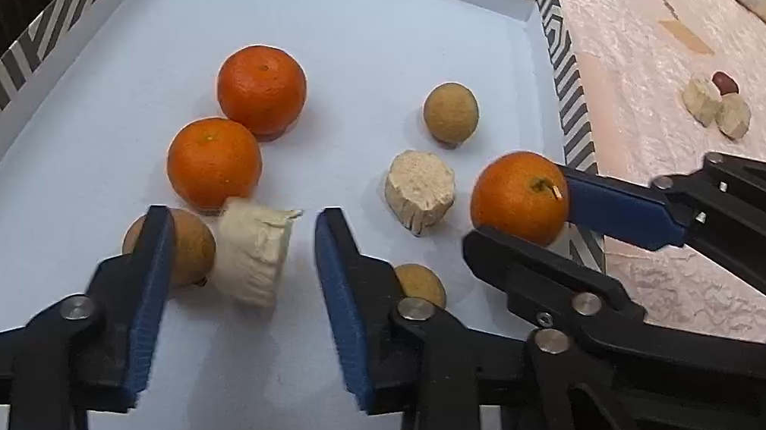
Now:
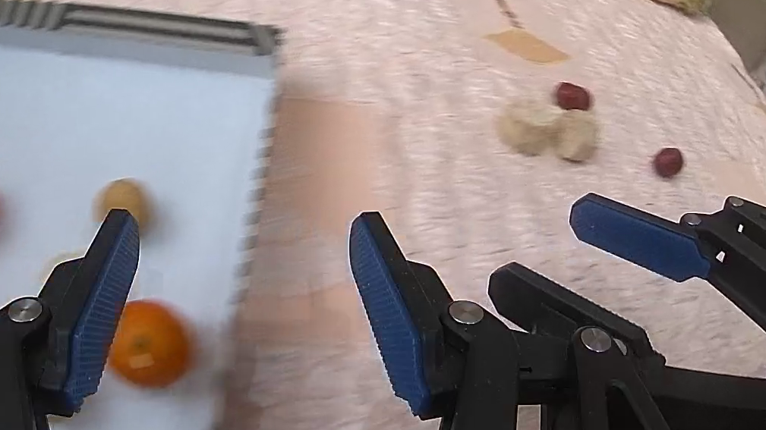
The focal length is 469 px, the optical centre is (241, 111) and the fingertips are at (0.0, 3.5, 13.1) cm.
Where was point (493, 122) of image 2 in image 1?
[677, 92]
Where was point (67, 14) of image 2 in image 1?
out of view
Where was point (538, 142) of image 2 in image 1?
[710, 116]
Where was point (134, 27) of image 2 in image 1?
out of view
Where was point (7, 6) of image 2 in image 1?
out of view
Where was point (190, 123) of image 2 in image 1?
[470, 46]
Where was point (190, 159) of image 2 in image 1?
[480, 79]
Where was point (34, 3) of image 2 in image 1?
out of view
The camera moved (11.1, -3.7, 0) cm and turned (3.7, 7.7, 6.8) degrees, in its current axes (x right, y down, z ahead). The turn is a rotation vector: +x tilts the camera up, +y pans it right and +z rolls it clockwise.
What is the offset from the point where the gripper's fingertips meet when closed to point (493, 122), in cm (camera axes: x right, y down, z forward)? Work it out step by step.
In image 1: (677, 92)
Lens distortion: too large to triangulate
Depth by eye ~ 25.2 cm
Right of the camera ~ 15.1 cm
Down from the camera ~ 0.6 cm
From the fingertips = (right, down, depth) - fingertips = (15.1, 0.6, 25.2) - (0.0, 3.5, 13.1) = (15.1, -2.9, 12.1) cm
Would the fingertips close on that exact spot? no
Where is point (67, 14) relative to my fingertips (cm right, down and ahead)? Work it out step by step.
In image 1: out of view, so can't triangulate
Depth by eye ~ 25.4 cm
Right of the camera ~ -10.1 cm
Down from the camera ~ -5.7 cm
From the fingertips = (right, down, depth) - fingertips = (-10.1, -5.7, 25.4) - (0.0, 3.5, 13.1) = (-10.1, -9.2, 12.3) cm
Would the fingertips close on that exact spot? no
